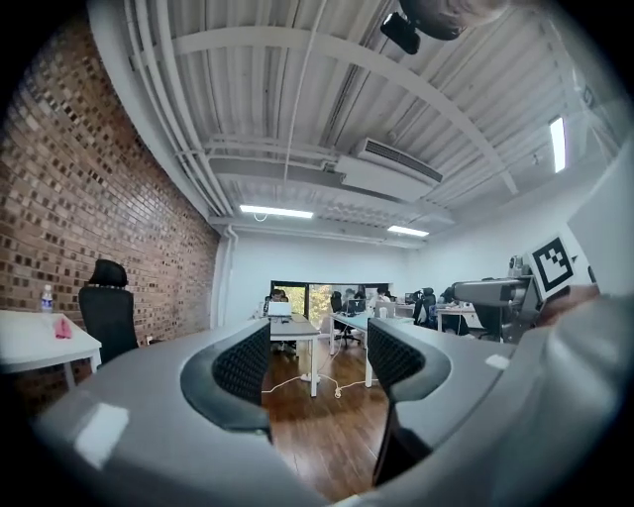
the spot at pixel <283, 239> depth estimate (m): 3.57
the spot at pixel <446, 159> depth (m): 1.60
viewer distance to the spot at pixel <262, 274> (m): 3.28
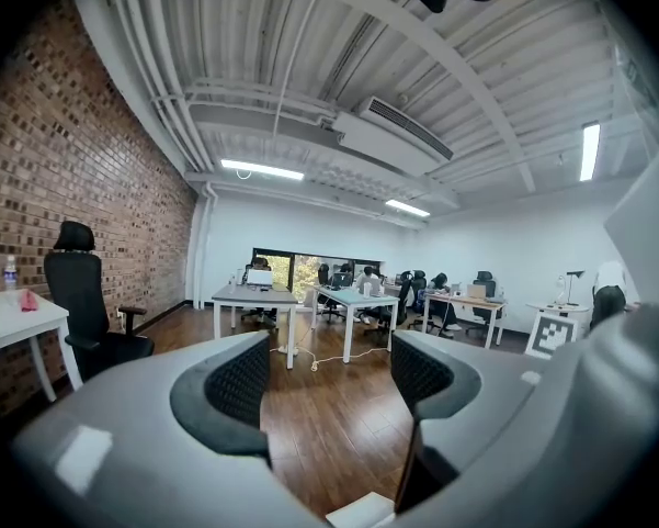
the spot at pixel <405, 178> depth estimate (m): 2.31
the spot at pixel <209, 303> depth (m): 2.91
viewer distance to the spot at pixel <276, 120> (m): 1.30
